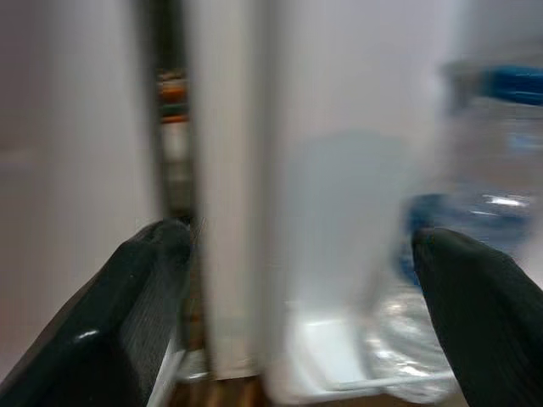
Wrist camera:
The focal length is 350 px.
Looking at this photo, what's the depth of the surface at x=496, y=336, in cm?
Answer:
6.5 cm
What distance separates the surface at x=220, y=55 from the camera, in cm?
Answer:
20.6 cm
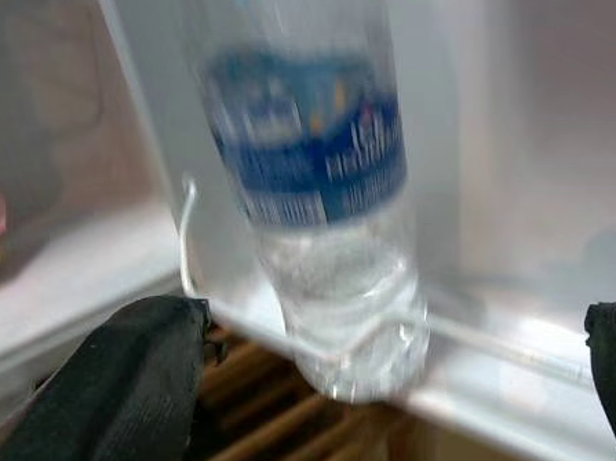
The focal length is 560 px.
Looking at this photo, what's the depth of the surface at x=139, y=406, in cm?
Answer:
7.1 cm
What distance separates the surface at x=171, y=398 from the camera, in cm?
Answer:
8.3 cm
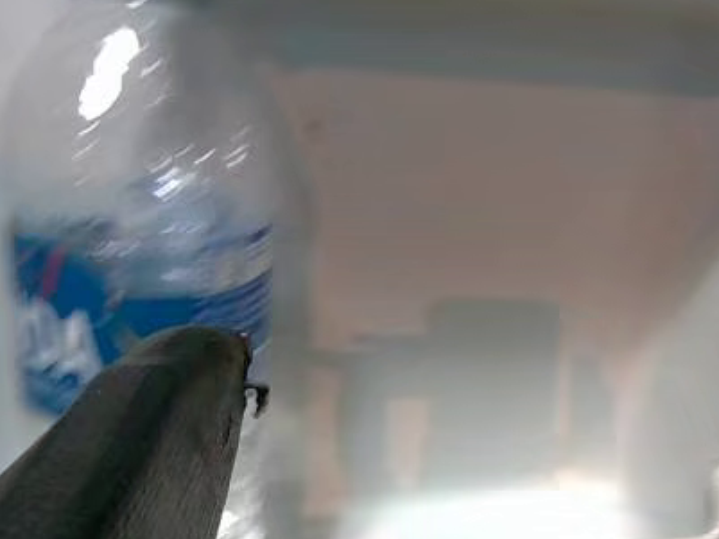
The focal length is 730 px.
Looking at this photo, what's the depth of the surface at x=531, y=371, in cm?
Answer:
26.8 cm
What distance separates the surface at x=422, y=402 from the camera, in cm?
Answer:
26.8 cm
